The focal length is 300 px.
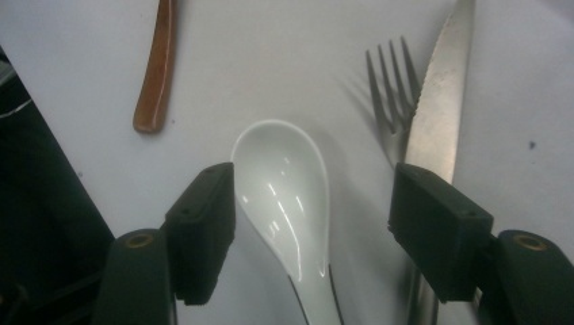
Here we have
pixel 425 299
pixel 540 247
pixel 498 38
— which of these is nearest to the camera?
pixel 540 247

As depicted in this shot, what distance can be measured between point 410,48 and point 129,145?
0.16m

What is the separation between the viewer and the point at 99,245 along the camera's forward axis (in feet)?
0.53

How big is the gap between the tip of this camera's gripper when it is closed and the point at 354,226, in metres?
0.04

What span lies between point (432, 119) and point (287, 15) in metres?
0.10

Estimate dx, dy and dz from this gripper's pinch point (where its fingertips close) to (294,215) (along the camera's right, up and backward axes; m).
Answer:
(-0.005, -0.018, -0.021)

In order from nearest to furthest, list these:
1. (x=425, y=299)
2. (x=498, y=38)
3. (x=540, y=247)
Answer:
(x=540, y=247), (x=425, y=299), (x=498, y=38)

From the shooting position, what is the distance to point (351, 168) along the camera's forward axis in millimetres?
142

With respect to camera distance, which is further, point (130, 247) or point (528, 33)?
point (528, 33)

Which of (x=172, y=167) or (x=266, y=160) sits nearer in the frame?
(x=266, y=160)

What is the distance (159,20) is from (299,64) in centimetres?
8.7

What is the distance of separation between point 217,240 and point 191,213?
0.01 metres

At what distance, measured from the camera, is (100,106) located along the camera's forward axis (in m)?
0.18

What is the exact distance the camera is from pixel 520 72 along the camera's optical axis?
5.38 inches

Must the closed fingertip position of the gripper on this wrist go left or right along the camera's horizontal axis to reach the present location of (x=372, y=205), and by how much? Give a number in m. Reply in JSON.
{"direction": "right", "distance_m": 0.031}

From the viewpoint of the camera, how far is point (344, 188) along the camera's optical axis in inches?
5.55

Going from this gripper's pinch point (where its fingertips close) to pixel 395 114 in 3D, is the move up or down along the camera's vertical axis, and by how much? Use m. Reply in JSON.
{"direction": "up", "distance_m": 0.030}

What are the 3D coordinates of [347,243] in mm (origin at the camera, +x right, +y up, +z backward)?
(28, -37, -136)

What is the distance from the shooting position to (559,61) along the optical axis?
134 mm

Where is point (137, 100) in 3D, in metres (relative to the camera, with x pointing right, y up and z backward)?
(-0.088, 0.036, -0.172)

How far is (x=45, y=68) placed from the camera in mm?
190

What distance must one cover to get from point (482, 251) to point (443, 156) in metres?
0.07

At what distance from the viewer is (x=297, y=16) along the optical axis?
6.43 inches

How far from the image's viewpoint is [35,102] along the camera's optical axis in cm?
18.6

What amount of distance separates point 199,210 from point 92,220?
0.13 m

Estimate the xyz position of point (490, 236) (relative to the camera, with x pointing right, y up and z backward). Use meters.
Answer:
(0.047, -0.017, -0.067)

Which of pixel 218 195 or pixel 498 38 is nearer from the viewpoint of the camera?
pixel 218 195
